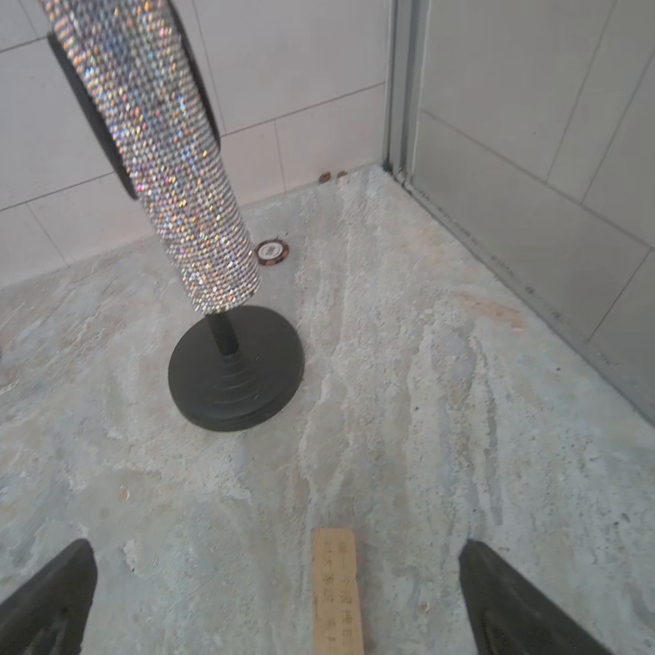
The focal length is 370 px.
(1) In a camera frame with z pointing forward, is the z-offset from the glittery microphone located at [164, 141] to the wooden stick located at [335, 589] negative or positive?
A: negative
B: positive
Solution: B
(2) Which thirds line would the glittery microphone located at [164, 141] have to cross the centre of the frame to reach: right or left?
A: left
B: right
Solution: B
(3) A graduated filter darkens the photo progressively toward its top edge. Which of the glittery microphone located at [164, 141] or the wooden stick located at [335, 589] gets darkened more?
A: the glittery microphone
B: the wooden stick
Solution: A
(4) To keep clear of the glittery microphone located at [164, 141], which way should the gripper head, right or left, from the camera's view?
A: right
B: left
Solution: A
